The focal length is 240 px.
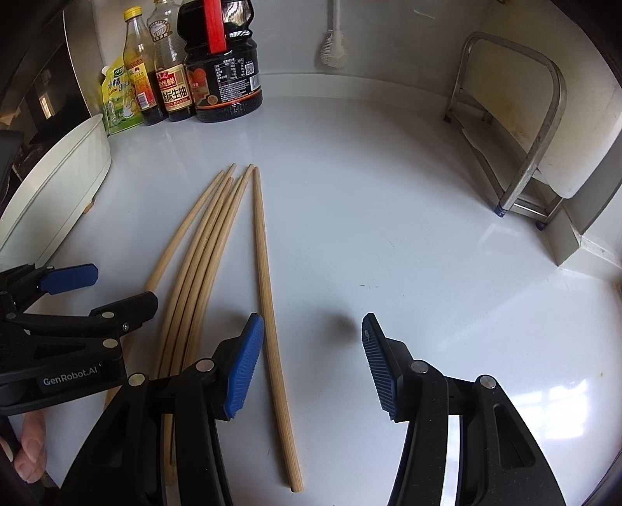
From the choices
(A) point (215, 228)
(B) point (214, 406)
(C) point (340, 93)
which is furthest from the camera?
(C) point (340, 93)

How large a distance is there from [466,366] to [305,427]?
0.100m

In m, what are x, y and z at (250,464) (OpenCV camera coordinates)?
(-0.033, 0.104, 0.090)

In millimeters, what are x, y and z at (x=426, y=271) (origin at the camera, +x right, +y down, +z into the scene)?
(76, 4, 148)

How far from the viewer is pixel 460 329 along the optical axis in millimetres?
126

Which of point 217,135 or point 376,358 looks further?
point 217,135

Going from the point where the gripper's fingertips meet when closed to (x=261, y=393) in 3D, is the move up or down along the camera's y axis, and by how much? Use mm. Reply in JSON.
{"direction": "down", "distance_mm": 31}

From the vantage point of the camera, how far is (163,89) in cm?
23.3

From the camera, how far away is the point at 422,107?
28.3 centimetres

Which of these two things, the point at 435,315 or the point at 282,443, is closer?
the point at 282,443

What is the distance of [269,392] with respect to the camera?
11.2 cm

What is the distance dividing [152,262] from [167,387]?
0.119 meters

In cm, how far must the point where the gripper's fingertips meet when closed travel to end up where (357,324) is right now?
2.4

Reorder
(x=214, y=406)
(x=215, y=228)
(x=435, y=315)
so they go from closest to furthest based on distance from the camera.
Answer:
(x=214, y=406) < (x=435, y=315) < (x=215, y=228)

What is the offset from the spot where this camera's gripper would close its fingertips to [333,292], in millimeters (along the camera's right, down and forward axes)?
(11, -21, 12)

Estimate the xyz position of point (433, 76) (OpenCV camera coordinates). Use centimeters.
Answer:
(18.1, -28.2, 23.9)

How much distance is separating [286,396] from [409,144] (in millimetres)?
267

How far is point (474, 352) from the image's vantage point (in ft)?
0.388

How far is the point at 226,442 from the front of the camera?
0.313 feet

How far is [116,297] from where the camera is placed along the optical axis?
136 mm

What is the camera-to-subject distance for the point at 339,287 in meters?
0.143

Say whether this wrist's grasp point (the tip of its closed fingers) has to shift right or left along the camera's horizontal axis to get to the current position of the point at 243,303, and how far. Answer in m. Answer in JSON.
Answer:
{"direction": "left", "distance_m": 0.042}

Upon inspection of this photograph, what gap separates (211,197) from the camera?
183 mm

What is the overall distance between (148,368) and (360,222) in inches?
6.90

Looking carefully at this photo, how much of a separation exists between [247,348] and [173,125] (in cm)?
36.9

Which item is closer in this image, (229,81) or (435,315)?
(435,315)

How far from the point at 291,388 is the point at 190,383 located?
0.062 m
